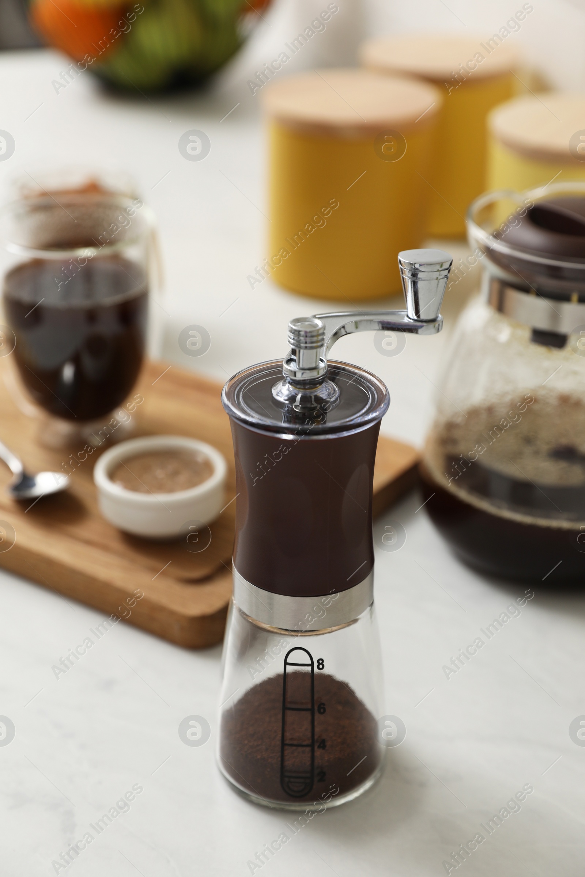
Can the hand, opened 3 in, get around the white ceramic bowl @ (x=159, y=504)?
Yes
narrower than 8 in, the yellow canister @ (x=346, y=179)?
Yes
the wooden canister lid @ (x=352, y=103) vs the metal band on grinder @ (x=302, y=607), which is further away
wooden canister lid
How long is the yellow canister @ (x=346, y=179), measured along its longest visible side, in inches? A rough figure will do. Leave out the unit.
6
Along its longest axis, how long is the wooden canister lid @ (x=352, y=103), in inches? A rough figure will do. Leave out the unit.
4
